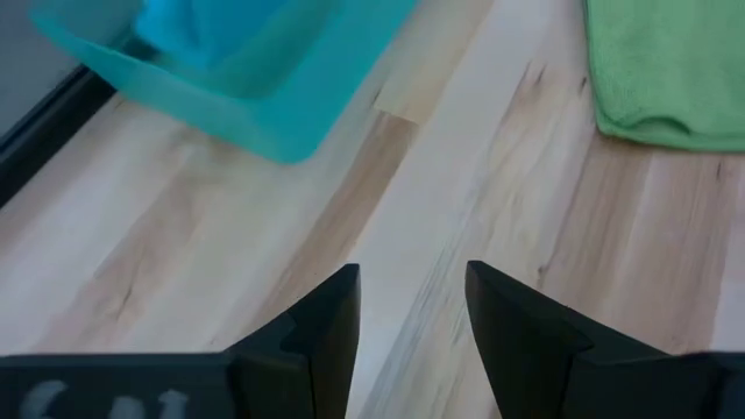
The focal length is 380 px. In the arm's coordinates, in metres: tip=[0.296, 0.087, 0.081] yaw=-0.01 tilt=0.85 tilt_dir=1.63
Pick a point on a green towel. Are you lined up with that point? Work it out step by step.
Green towel: pixel (666, 42)
Where the gripper would land if lowered vertically: (411, 335)
Gap right in the picture ≈ 0.174 m
Gap up in the picture ≈ 0.179 m
Picture right, in the arm's axes = (cos(yaw), sin(yaw)) = (cos(-0.01), sin(-0.01)) = (1.000, -0.010)
Picture up, in the arm's axes = (-sin(yaw), cos(yaw)) = (0.010, 1.000)
Move = gap right × picture right + gap up × picture up = 0.174 × (1.000, -0.010) + 0.179 × (0.010, 1.000) = (0.176, 0.177) m
Goal = tip + move = (0.296, 0.087) + (0.176, 0.177) = (0.472, 0.264) m
Length of the move = √(0.176² + 0.177²) = 0.250 m
Lined up (within 0.02 m)? 0.250 ≥ 0.02, so no
